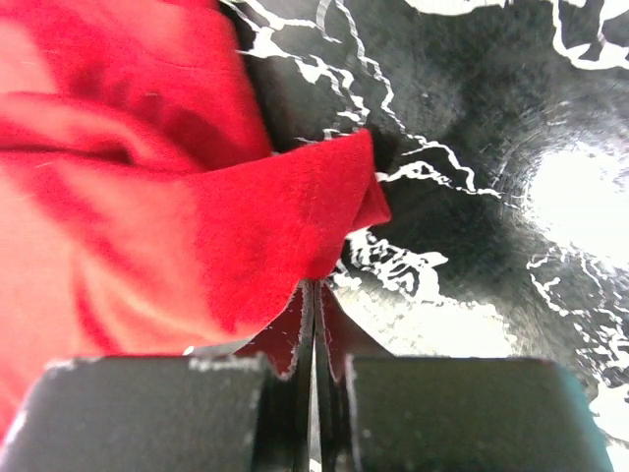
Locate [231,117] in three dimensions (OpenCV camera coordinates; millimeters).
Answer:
(-31, -44, 138)

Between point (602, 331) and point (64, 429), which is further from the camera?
point (602, 331)

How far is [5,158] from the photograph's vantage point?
0.12 meters

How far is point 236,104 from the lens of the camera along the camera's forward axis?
0.456 feet

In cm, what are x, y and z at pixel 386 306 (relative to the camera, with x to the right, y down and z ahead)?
(2.8, 2.7, 15.6)

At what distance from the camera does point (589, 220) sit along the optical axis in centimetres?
11.7

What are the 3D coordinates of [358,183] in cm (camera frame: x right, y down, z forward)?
(1.3, -1.9, 12.8)

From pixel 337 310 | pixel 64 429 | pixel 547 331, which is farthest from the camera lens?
pixel 547 331

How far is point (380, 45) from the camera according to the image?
0.13 meters

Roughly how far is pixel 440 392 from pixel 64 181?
13.0 cm

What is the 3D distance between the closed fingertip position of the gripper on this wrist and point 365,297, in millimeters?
23

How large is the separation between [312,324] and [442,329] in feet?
0.23

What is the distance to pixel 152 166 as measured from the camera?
0.12 meters

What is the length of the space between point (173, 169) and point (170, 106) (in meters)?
0.03

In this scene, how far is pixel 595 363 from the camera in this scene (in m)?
0.13

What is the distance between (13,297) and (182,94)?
23.3cm

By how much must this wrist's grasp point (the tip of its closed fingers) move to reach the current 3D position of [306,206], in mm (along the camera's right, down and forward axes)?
(-2, -30, -21)

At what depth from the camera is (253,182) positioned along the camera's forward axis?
4.85 inches

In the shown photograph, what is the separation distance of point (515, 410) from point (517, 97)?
0.363ft

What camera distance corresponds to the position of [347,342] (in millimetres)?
86

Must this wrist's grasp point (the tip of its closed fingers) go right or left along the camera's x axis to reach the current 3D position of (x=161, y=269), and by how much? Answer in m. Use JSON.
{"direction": "left", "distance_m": 0.053}

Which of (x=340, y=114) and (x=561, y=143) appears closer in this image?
(x=561, y=143)

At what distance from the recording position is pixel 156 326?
17.0cm

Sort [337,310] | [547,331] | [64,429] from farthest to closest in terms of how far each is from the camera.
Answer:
[547,331]
[337,310]
[64,429]

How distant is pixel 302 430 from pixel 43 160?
11.4cm

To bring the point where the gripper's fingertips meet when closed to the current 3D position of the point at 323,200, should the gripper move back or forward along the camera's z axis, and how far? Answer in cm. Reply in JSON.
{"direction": "back", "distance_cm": 2.1}

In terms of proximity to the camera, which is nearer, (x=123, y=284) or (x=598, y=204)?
(x=598, y=204)
